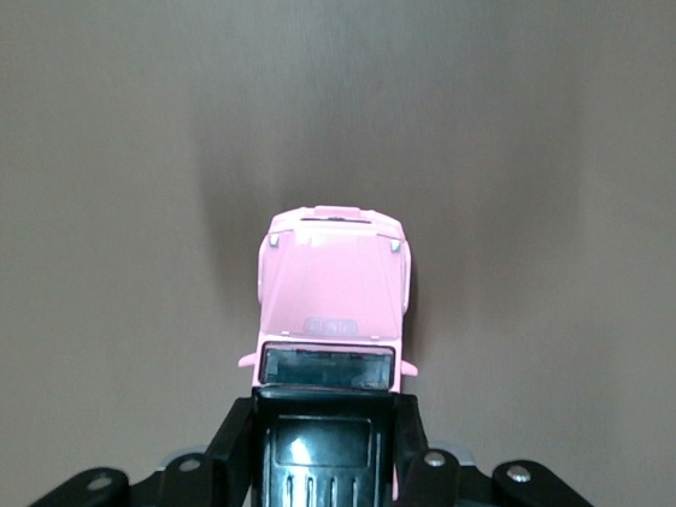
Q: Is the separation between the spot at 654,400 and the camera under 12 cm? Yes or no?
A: No
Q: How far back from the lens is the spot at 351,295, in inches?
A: Roughly 6.0 in.
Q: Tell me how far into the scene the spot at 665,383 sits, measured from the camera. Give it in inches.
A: About 6.9 in.
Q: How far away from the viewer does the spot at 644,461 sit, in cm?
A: About 18.0 cm from the camera.
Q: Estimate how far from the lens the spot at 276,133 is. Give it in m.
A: It's roughly 0.174 m from the lens.
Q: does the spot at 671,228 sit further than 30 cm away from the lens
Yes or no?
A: No
